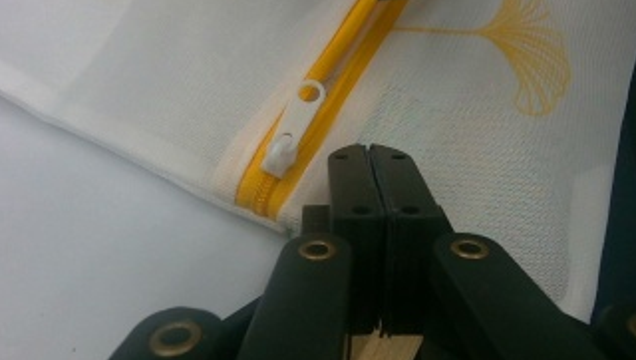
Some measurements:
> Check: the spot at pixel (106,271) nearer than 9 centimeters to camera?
no
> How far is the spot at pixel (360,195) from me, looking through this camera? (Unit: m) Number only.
0.082
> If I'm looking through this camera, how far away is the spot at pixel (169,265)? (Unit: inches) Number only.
3.9
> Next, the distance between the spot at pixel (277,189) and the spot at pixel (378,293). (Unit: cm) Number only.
3.7
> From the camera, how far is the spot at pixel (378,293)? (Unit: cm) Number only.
7.8
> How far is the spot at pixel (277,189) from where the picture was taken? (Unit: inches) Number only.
4.1
